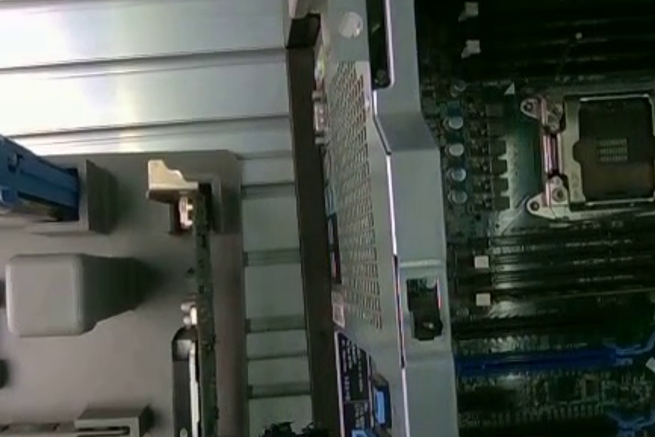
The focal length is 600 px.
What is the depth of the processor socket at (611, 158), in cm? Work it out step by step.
True size ≈ 7.1 cm
Edge pixels: (606, 85), (615, 211)
Apparent size = √((615 − 606)² + (211 − 85)²) = 126 px
Distance from the camera = focal length × true size ÷ apparent size = 600 × 7.1 ÷ 126 = 33.8 cm
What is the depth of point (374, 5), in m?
0.199
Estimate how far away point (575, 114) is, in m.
0.330
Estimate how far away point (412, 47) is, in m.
0.199
